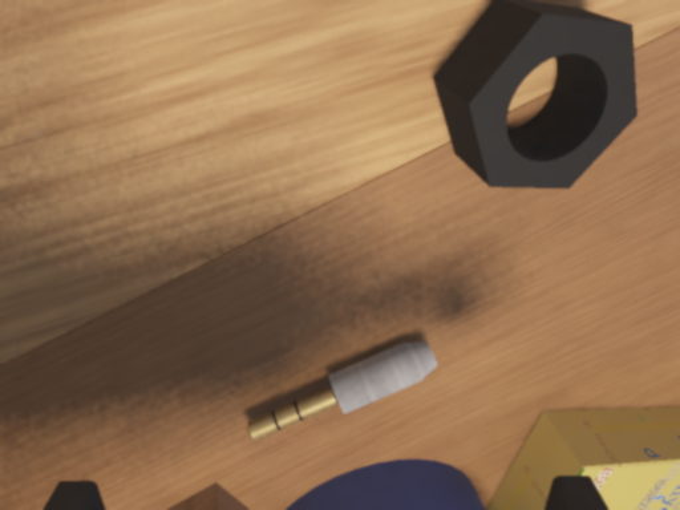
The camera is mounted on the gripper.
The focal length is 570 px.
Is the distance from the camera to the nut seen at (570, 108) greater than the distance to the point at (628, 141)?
Nope.

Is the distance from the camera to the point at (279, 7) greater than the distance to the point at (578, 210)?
Nope.

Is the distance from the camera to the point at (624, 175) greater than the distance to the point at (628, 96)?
Yep.

